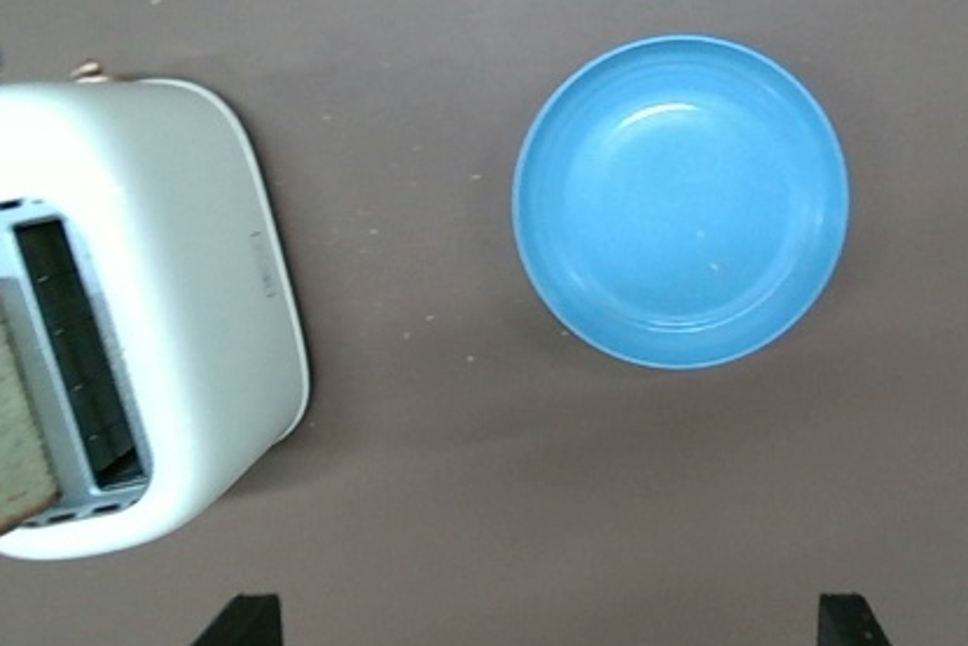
> To keep the blue plate at (683, 202) in view, which half of the photo should you cover, the right or left?
left
> If you stood where the camera is, facing the same way, which way, left or right, would you turn your head to look straight at the toaster?
left
> After a horizontal flip of this frame, like a selfie preview, where would the toaster appear: right or left?
right
